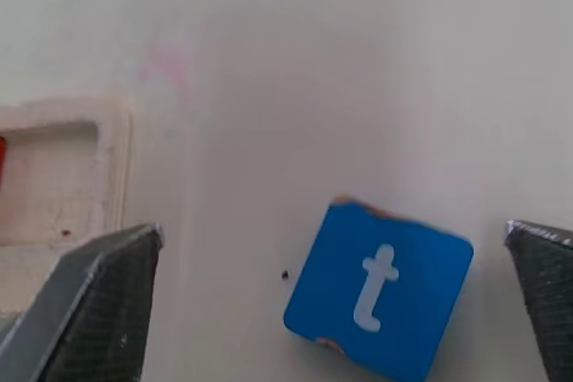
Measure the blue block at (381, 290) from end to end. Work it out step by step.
True size ≈ 3.0 cm
Edge pixels: (306, 261), (448, 316)
Size in pixels = √((448 − 306)² + (316 − 261)²) = 152 px
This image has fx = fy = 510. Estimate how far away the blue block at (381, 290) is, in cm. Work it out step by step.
Depth = focal length × true size / size in pixels = 510 × 3.0 / 152 = 10.1 cm
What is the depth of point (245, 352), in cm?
11.4
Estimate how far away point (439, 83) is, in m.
0.124
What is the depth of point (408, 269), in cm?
10.3
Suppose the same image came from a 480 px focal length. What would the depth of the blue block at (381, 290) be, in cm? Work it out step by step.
Depth = focal length × true size / size in pixels = 480 × 3.0 / 152 = 9.5 cm
